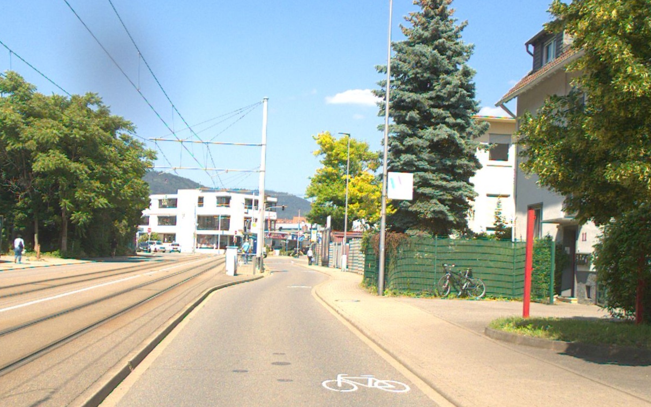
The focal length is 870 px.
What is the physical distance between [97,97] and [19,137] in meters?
6.43

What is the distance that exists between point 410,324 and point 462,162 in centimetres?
1842

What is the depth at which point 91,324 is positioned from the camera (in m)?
14.6

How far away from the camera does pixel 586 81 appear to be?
1073 cm

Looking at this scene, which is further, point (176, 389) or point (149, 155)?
point (149, 155)

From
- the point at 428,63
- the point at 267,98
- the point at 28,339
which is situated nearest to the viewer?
the point at 28,339

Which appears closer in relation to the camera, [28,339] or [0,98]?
[28,339]

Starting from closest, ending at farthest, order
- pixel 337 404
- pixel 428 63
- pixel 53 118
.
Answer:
pixel 337 404 → pixel 428 63 → pixel 53 118

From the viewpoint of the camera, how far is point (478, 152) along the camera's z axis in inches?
1626

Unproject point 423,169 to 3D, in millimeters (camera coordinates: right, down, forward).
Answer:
(3928, -1314, 35395)

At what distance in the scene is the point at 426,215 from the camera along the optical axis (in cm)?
3580

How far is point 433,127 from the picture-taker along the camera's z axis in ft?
117

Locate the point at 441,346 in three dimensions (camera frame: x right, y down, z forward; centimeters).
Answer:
(183, 214, 1370)

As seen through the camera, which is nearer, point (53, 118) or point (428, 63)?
point (428, 63)

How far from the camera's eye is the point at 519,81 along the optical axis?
3490cm

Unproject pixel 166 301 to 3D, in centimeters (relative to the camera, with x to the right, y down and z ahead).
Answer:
(-401, 234, 2150)

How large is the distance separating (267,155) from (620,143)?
136ft

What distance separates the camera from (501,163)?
41.4 meters

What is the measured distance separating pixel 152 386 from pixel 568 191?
7.06 metres

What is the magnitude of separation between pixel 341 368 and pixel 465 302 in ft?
47.2

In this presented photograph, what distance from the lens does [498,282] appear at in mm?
27892

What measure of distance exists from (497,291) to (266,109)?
92.1 ft

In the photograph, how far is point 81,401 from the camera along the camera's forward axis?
25.3 ft
